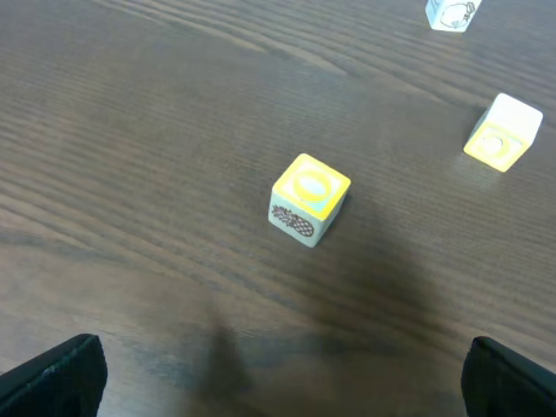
- A list of the two items meant to run from left to right was accidentally written right to left. Which item heads that mistaken list, the block located at (311, 186) or the cream cube located at (456, 18)?
A. the cream cube B. the block
- A
- Placing cropped thumbnails of the cream cube located at (456, 18) and the block located at (311, 186) side by side in their original left-to-right order, which would be at the left end, the cream cube located at (456, 18) or the block located at (311, 186)?
A. the cream cube B. the block
- B
- Of the block located at (311, 186) and the cream cube located at (456, 18), is the cream cube located at (456, 18) the one that isn't nearer the camera?
A. no B. yes
- B
